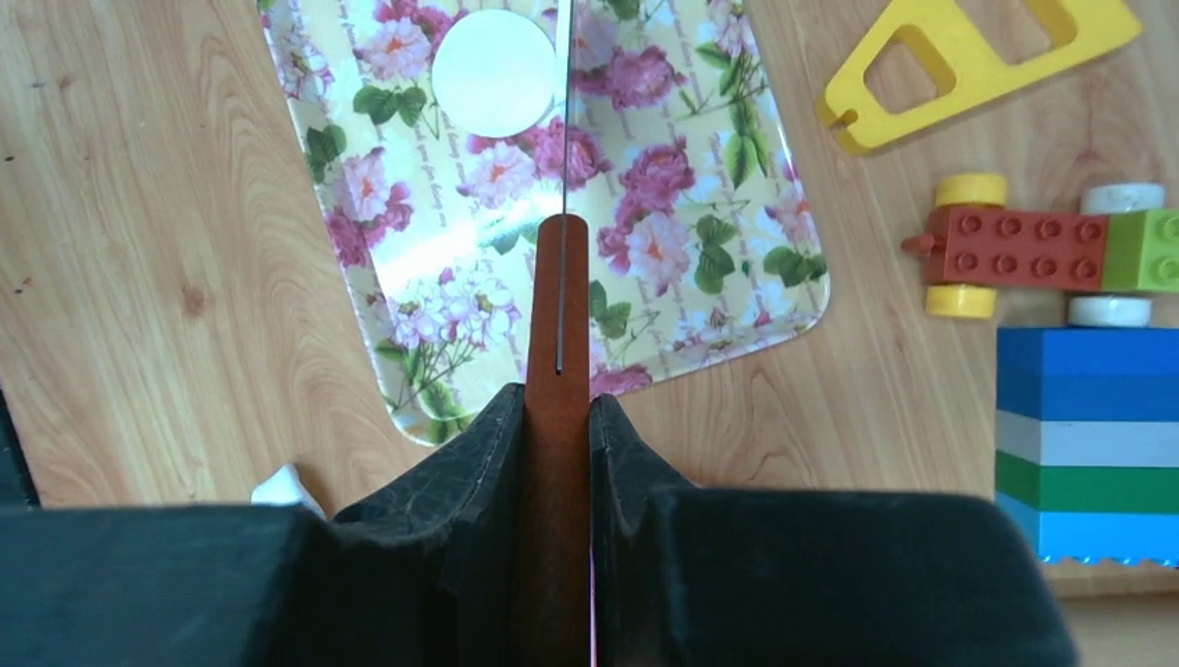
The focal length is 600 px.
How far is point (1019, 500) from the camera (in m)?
0.262
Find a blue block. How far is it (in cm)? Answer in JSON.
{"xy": [1046, 350], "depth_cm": 24.7}
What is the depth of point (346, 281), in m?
0.282
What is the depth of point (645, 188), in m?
0.283
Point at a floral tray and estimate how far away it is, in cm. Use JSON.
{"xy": [709, 288], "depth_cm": 28.4}
